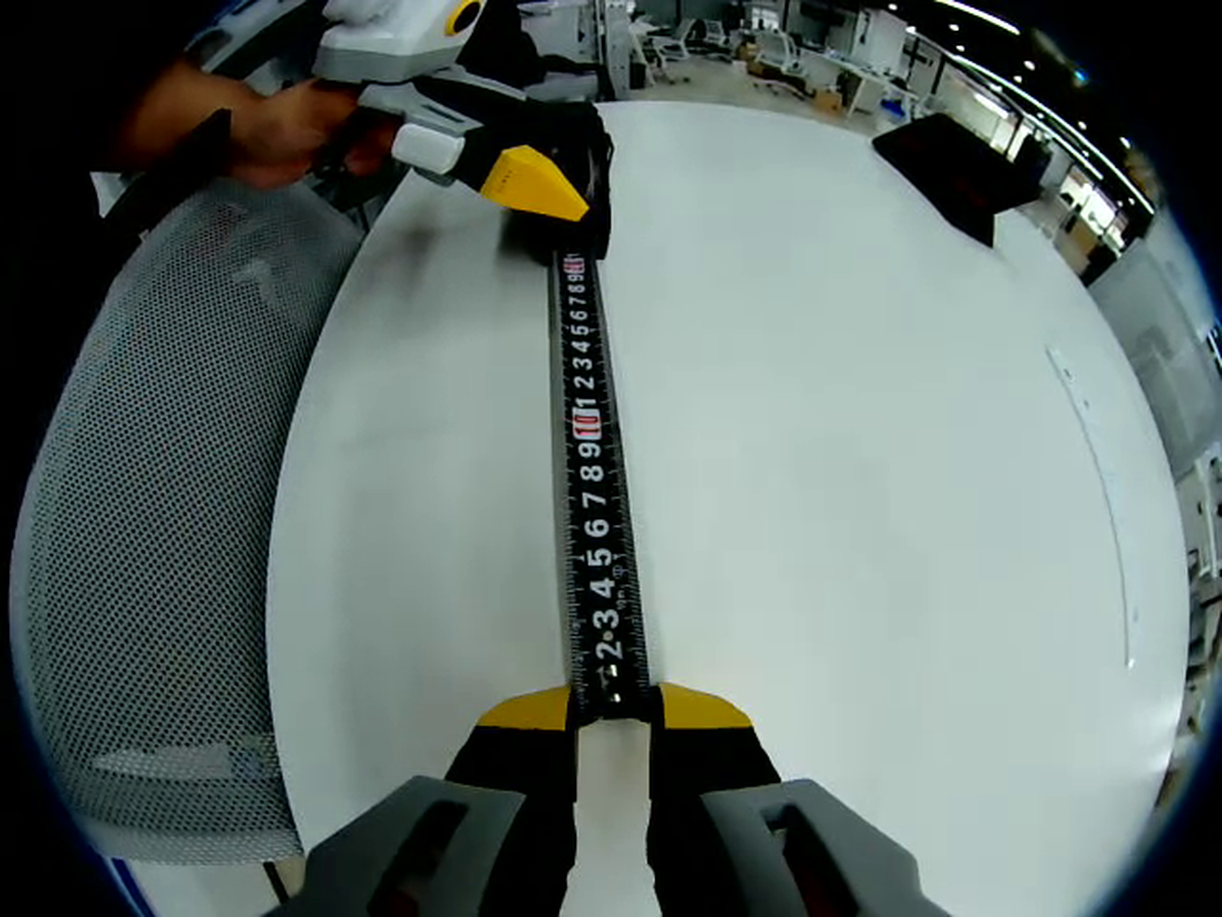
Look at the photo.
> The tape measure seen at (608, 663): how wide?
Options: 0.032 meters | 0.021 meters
0.021 meters
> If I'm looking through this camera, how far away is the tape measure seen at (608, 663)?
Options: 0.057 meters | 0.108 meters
0.108 meters
